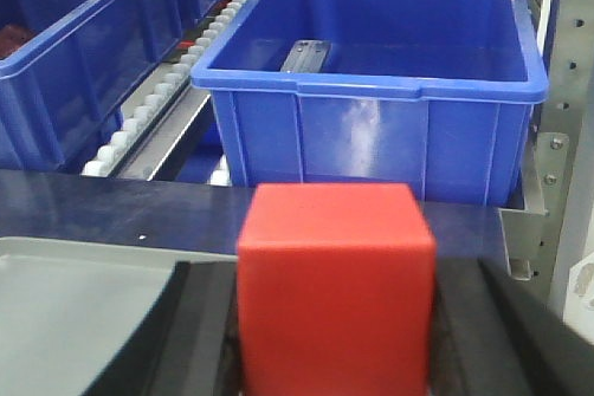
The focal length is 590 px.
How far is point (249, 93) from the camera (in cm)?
58.1
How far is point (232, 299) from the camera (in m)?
0.102
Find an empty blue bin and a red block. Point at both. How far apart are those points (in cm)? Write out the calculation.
Empty blue bin: pixel (374, 78), depth ≈ 55.3 cm
Red block: pixel (335, 290), depth ≈ 10.1 cm
Difference across the image ≈ 9.4 cm
Depth difference = 55.3 - 10.1 = 45.2 cm
Distance = √(difference across the image² + depth difference²) = √(9.4² + 45.2²) = 46.2 cm
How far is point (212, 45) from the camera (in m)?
0.632
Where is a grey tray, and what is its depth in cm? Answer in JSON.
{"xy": [49, 326], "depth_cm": 45.1}
